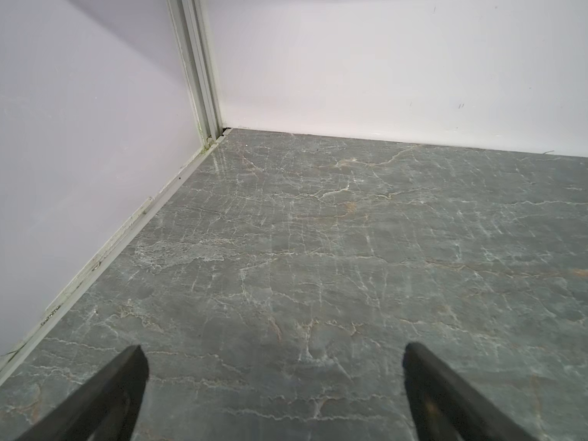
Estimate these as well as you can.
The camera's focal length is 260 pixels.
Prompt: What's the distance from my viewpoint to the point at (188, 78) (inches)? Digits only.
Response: 16.0

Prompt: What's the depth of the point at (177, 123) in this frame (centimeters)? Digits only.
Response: 40.0

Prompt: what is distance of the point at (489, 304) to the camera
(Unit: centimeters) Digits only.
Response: 22.1

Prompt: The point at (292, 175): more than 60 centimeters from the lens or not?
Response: No.

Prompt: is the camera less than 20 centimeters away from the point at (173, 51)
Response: No.

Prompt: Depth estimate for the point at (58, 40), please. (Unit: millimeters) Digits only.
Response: 225

